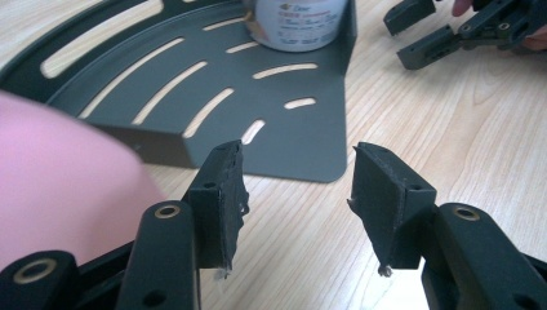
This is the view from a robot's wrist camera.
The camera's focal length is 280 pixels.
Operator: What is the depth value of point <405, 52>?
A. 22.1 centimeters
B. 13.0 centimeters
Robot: A
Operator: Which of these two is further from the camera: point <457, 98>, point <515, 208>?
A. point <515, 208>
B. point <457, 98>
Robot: B
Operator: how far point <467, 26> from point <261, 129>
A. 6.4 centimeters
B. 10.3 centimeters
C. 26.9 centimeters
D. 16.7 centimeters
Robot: D
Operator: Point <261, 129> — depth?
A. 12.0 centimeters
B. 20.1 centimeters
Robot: B
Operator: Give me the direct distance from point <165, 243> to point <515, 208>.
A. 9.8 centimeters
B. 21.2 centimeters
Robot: B
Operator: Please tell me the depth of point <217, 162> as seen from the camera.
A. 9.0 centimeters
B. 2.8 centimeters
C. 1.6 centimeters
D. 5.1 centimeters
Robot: A
